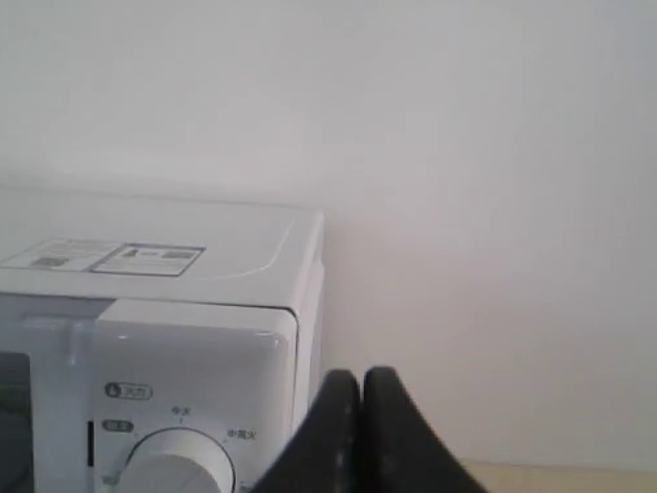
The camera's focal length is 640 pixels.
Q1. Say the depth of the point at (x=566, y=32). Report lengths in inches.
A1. 21.4 in.

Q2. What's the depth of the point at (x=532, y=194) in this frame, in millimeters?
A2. 580 mm.

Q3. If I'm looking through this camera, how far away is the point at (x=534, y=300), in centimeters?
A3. 60.6 cm.

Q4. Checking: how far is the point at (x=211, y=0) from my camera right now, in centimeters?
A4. 55.3 cm.

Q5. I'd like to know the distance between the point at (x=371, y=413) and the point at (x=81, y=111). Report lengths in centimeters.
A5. 55.2 cm.

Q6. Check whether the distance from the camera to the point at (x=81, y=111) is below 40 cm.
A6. Nope.

